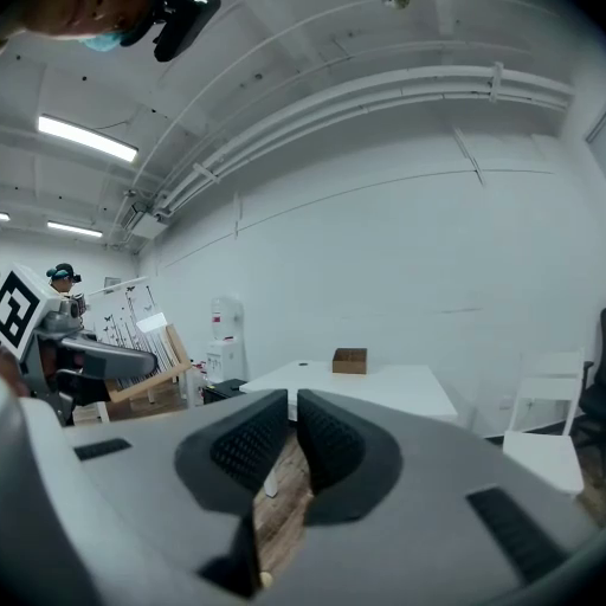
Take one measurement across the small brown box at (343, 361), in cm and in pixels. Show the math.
Actual size ≈ 20.4 cm
Endpoints: (331, 361), (366, 361)
Apparent size = 366 - 331 = 35 px
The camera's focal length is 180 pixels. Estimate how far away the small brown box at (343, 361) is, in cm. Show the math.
Distance from the camera = focal length · actual size / apparent size = 180 · 20.4 / 35 = 104.9 cm
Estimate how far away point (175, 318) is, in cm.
280.2
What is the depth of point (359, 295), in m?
1.349
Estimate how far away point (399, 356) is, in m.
1.162
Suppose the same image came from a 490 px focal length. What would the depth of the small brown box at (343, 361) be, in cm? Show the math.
Distance from the camera = focal length · actual size / apparent size = 490 · 20.4 / 35 = 285.6 cm
